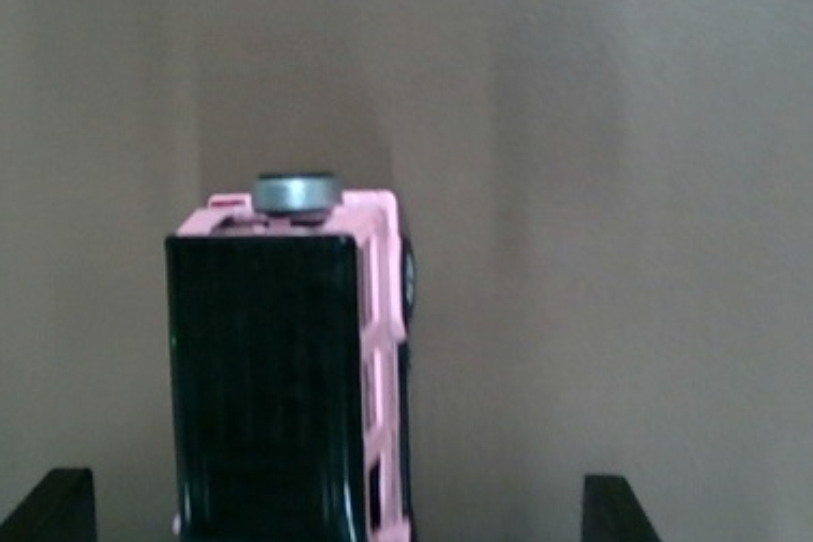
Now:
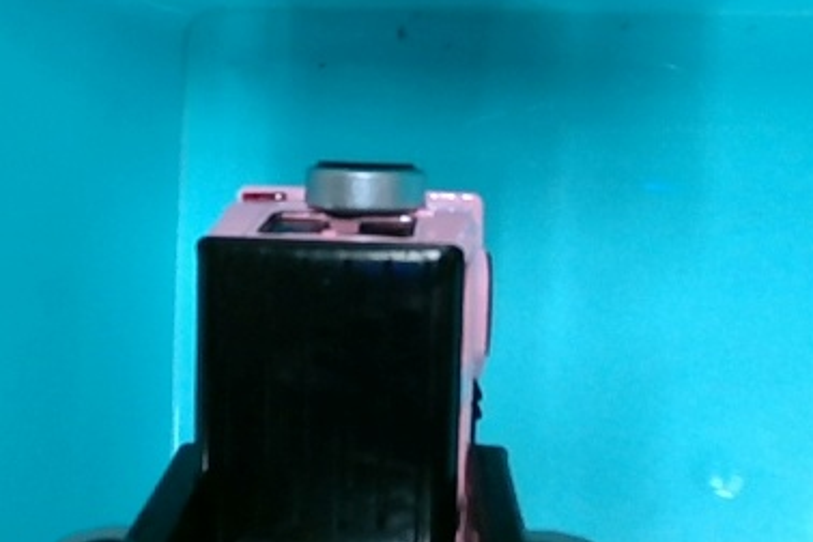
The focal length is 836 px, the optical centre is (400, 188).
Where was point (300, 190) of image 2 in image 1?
moved
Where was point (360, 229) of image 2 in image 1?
moved
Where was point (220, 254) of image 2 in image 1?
moved
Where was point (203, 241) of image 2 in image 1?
moved
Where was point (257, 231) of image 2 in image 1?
moved
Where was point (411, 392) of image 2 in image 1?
moved
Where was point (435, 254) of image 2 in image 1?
moved
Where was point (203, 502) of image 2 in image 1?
on the gripper
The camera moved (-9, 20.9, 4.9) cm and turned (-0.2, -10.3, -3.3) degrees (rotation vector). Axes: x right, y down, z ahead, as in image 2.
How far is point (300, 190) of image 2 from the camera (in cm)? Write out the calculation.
In image 1: it moved, so can't triangulate
Depth: about 16.5 cm
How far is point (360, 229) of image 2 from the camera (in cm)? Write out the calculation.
In image 1: it moved, so can't triangulate
Depth: about 14.4 cm
